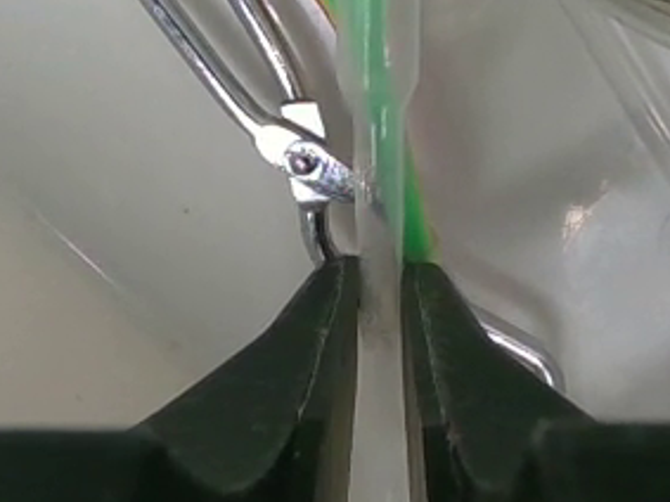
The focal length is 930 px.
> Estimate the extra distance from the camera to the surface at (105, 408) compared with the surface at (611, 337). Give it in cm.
3.7 cm
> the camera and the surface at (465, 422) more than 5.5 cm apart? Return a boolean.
True
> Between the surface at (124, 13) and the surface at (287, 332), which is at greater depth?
The surface at (124, 13)
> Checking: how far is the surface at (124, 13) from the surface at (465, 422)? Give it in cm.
10.8 cm
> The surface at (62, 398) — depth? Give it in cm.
21.3 cm
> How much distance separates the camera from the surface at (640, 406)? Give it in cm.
18.3 cm
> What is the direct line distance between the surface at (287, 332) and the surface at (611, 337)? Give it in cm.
8.8 cm
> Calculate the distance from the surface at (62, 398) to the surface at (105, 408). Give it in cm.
1.0 cm
